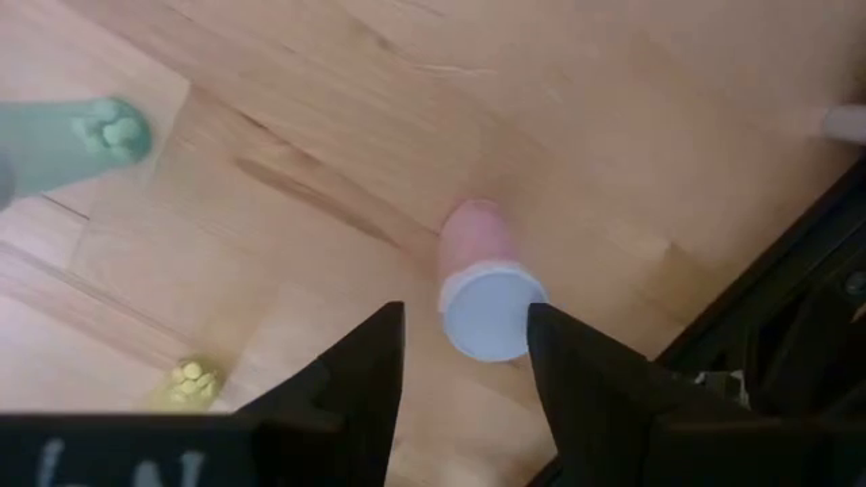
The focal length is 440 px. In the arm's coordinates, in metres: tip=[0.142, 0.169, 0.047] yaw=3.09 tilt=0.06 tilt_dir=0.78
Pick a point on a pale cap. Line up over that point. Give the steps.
Pale cap: pixel (482, 276)
Spot straight below the gripper: (472, 315)
Gap right in the image ≈ 0.002 m
Gap up in the image ≈ 0.010 m
Image right, in the arm's axes = (cos(yaw), sin(yaw)) = (cos(3.09), sin(3.09)) = (-0.999, 0.052)
Image up, in the arm's axes = (-sin(yaw), cos(yaw)) = (-0.052, -0.999)
Move = gap right × image right + gap up × image up = 0.002 × (-0.999, 0.052) + 0.010 × (-0.052, -0.999) = (-0.003, -0.010) m
Goal = tip + move = (0.142, 0.169) + (-0.003, -0.010) = (0.139, 0.159) m
Length of the move = √((-0.003)² + (-0.010)²) = 0.010 m
Lined up already (within 0.02 m)? 0.010 < 0.02, so yes
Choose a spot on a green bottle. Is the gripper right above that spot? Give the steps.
Green bottle: pixel (61, 142)
Spot straight below the gripper: (472, 315)
Gap right in the image ≈ -0.114 m
Gap up in the image ≈ 0.038 m
Image right, in the arm's axes = (cos(yaw), sin(yaw)) = (cos(3.09), sin(3.09)) = (-0.999, 0.052)
Image up, in the arm's axes = (-sin(yaw), cos(yaw)) = (-0.052, -0.999)
Move = gap right × image right + gap up × image up = -0.114 × (-0.999, 0.052) + 0.038 × (-0.052, -0.999) = (0.112, -0.044) m
Goal = tip + move = (0.142, 0.169) + (0.112, -0.044) = (0.254, 0.125) m
Length of the move = √(0.112² + (-0.044)²) = 0.120 m
Lined up (within 0.02 m)? 0.120 ≥ 0.02, so no
